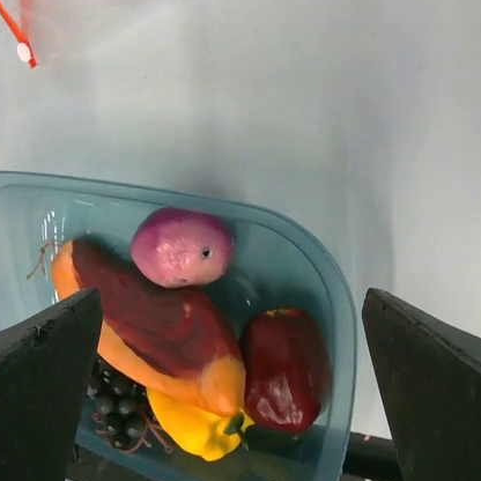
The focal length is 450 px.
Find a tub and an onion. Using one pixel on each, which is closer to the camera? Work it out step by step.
Tub: pixel (12, 199), depth ~ 40.5 cm
Onion: pixel (182, 249), depth ~ 31.5 cm
Depths: 31.5 < 40.5
Closer: onion
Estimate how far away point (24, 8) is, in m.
0.410
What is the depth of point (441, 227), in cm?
30.9
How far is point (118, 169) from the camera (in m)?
0.408
